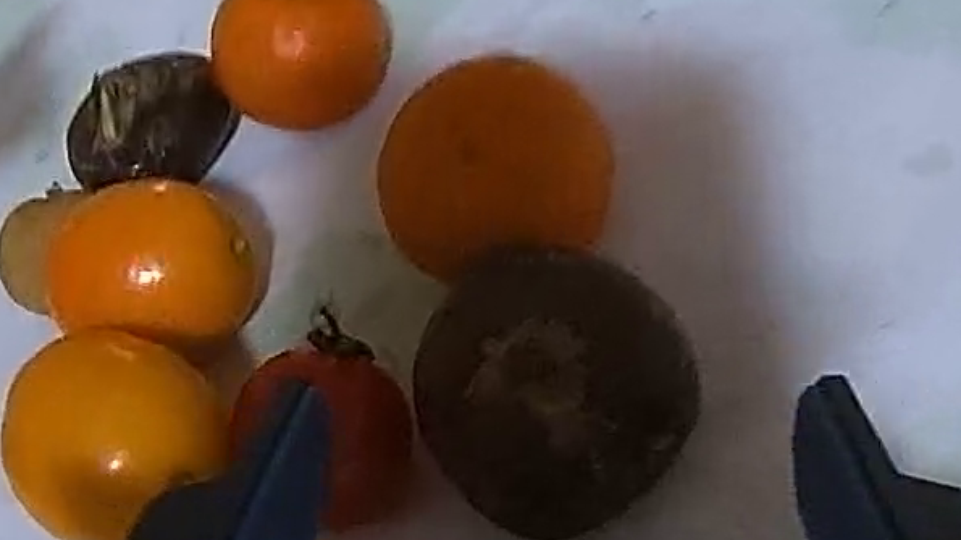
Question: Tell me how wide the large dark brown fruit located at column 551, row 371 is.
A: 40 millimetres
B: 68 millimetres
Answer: A

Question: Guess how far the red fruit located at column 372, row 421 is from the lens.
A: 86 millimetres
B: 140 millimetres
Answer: B

